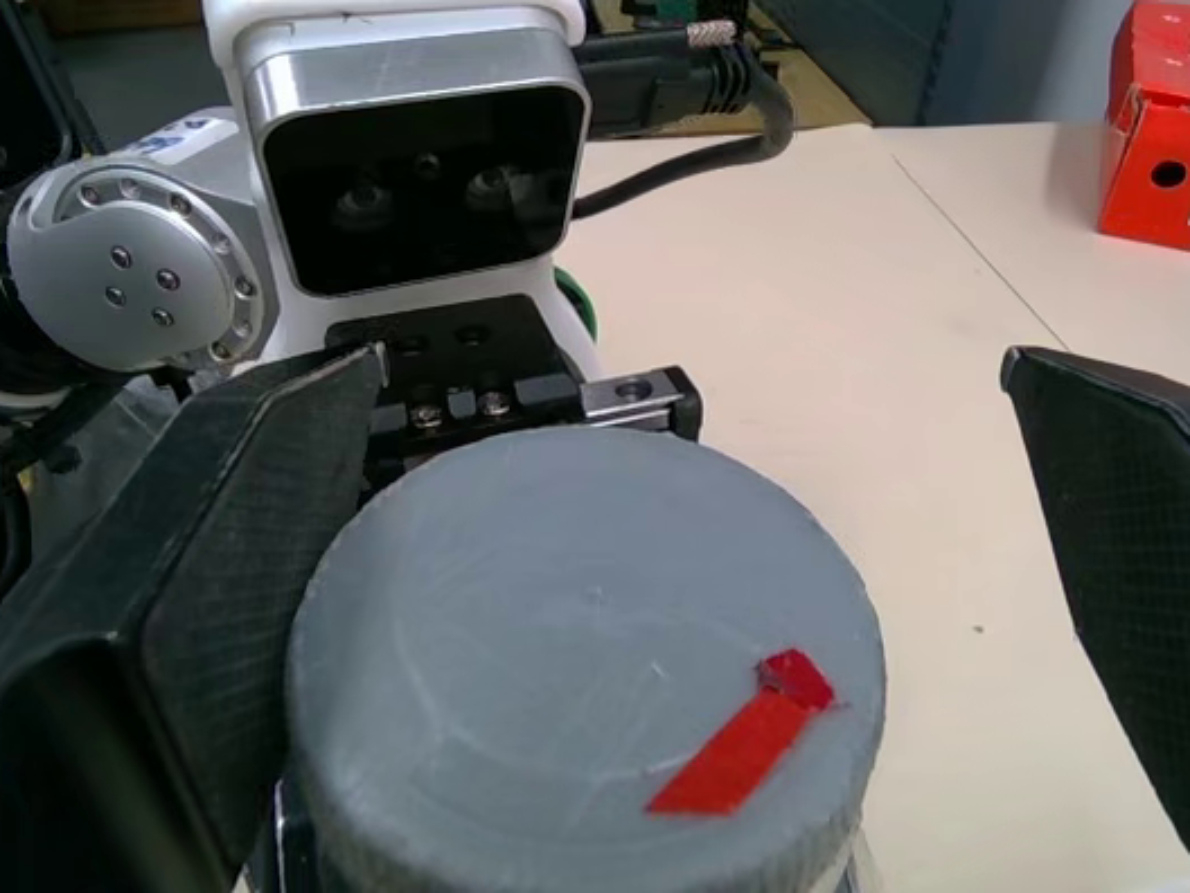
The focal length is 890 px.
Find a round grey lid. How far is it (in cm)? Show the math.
Position in the image: (539, 623)
Opposite edges: (289, 660), (882, 660)
Apparent size = 882 - 289 = 593 px
Actual size ≈ 4.6 cm
Distance = focal length × actual size / apparent size = 890 × 4.6 / 593 = 6.9 cm
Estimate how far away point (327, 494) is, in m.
0.076
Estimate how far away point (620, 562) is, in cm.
7.6
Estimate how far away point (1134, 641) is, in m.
0.074
